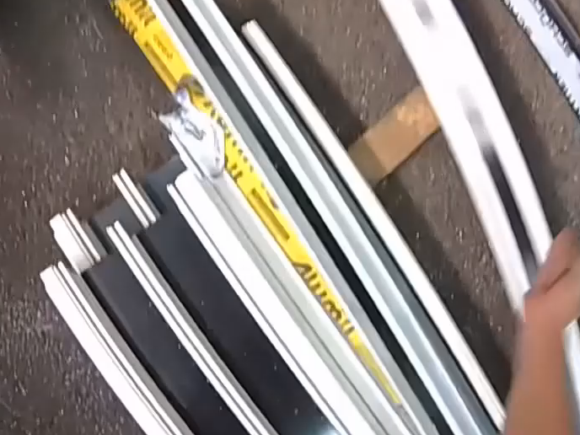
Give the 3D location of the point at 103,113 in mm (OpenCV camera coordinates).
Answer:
(-299, -166, 788)

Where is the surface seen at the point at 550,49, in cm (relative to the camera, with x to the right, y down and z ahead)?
(41.9, -25.6, 71.8)

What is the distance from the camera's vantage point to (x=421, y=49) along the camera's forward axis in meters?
0.662

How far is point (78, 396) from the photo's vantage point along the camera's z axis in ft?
2.533

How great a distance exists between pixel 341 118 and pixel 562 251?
400mm

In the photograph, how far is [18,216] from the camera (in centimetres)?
77.5

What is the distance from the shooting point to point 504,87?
2.806ft

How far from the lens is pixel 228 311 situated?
704mm

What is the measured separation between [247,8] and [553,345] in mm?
679

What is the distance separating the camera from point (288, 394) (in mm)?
706

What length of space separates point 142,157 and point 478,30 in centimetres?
62.9

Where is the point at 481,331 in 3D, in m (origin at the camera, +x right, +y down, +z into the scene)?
(0.333, 0.201, 0.843)

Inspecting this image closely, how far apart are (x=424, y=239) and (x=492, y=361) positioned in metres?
0.271

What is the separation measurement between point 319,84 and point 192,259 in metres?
0.345

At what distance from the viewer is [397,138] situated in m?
0.811

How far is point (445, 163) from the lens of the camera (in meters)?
0.829

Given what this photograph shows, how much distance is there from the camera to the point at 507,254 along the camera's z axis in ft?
2.258

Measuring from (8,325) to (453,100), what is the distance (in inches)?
30.69
